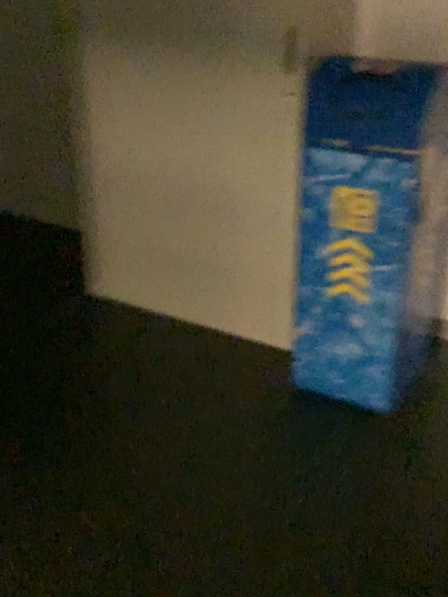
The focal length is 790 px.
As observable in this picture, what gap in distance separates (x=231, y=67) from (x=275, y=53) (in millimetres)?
176

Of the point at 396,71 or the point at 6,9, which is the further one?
the point at 6,9

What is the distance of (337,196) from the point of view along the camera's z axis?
2365 mm

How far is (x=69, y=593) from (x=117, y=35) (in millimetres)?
1909

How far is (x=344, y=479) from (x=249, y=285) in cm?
93

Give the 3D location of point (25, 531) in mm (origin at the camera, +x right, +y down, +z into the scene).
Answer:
(-505, 591, 2064)

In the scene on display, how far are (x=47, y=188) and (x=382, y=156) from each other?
2.31 m

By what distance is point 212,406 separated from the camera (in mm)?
2612

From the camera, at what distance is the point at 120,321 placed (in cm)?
316

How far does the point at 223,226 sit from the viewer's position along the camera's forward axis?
2921mm

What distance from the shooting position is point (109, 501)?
2167mm

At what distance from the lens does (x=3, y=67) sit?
3982mm

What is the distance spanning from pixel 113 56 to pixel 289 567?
6.23 feet

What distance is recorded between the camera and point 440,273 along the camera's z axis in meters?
2.72

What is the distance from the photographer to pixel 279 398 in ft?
8.75

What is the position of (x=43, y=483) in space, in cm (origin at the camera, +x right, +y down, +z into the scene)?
(-50, 51, 224)

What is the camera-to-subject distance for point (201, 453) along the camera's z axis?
237cm

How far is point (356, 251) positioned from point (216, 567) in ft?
3.31

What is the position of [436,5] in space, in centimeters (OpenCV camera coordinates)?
(72, -99, 263)
